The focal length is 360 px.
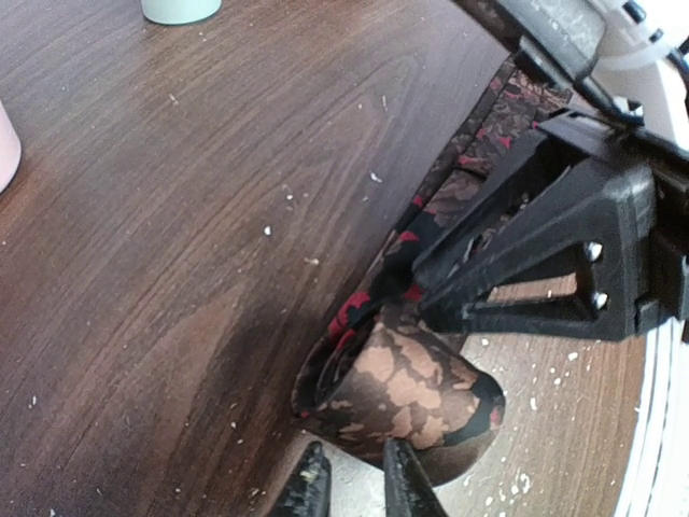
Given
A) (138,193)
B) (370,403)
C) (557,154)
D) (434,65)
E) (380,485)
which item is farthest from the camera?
(434,65)

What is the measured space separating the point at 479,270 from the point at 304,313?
3.01 inches

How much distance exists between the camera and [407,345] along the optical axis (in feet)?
0.34

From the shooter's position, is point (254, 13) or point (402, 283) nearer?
point (402, 283)

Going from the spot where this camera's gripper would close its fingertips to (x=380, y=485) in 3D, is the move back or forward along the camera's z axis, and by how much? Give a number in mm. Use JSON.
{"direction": "back", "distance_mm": 25}

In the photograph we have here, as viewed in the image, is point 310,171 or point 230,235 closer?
point 230,235

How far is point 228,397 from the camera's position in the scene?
0.427 feet

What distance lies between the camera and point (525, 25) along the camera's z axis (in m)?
0.07

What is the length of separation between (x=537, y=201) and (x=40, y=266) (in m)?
0.20

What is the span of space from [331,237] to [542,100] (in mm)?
246

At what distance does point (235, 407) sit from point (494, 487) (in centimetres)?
12.8

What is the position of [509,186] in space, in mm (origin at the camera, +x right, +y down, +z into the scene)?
(58, -31, 126)

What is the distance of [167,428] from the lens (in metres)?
0.12

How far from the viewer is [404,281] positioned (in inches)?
6.15

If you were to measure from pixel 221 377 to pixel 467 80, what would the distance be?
0.28 metres

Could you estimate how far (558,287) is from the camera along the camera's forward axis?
208 millimetres

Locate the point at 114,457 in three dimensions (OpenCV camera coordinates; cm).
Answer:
(-9.3, 7.3, 10.6)

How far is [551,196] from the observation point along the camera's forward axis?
9.7 cm

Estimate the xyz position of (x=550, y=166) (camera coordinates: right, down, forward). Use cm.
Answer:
(7.6, -4.0, 12.3)

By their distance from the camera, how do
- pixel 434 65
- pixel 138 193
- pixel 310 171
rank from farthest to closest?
1. pixel 434 65
2. pixel 310 171
3. pixel 138 193

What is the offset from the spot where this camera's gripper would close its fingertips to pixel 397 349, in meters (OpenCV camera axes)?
(0.011, -0.030, 0.007)

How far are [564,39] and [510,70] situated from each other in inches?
10.80

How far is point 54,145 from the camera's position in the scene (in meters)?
0.14

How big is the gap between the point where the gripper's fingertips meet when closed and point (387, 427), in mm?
11

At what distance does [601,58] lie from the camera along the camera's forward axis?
0.257 feet

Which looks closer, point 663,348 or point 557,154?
point 557,154

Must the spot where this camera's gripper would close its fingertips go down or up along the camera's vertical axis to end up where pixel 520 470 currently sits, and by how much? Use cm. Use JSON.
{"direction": "down", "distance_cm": 5.1}
